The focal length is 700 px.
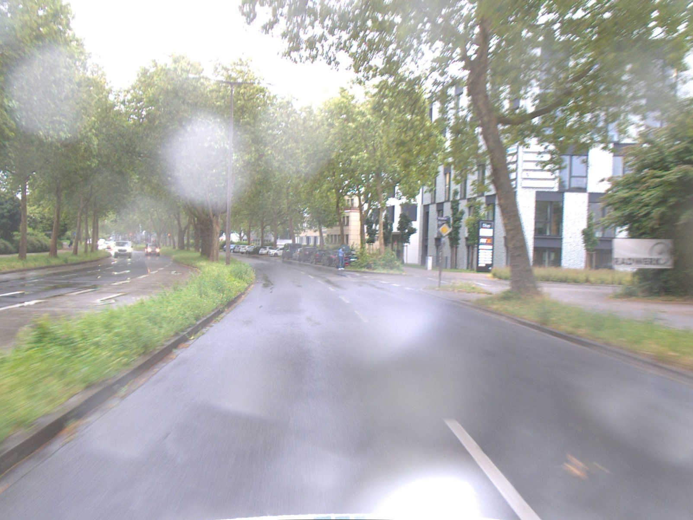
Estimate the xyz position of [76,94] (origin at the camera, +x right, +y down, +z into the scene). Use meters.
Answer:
(-15.87, -9.30, 40.79)

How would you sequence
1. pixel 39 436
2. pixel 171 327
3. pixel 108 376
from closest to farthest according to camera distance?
1. pixel 39 436
2. pixel 108 376
3. pixel 171 327

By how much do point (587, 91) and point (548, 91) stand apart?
326cm

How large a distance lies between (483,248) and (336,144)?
618 inches

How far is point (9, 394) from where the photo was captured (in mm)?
5503

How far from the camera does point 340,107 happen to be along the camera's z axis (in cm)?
5201

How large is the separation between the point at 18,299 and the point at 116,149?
31.4 metres

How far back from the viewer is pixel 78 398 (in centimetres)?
660

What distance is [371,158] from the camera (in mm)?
57408

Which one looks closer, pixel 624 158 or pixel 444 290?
pixel 444 290

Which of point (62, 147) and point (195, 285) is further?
point (62, 147)

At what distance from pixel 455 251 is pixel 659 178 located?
1235 inches

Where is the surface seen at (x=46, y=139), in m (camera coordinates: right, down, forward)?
(-17.77, -6.78, 41.04)

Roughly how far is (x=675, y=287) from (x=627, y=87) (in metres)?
11.3

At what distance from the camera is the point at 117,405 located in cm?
698

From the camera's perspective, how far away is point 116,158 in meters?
49.2

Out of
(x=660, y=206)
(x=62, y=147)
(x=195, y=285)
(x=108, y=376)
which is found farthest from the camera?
(x=62, y=147)

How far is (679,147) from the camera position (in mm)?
30314

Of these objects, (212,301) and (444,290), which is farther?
(444,290)

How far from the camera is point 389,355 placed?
1030 centimetres

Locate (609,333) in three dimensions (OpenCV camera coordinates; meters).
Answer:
(4.74, 1.26, 12.71)

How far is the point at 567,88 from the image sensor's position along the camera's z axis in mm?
21689

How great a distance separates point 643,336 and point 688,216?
60.4ft
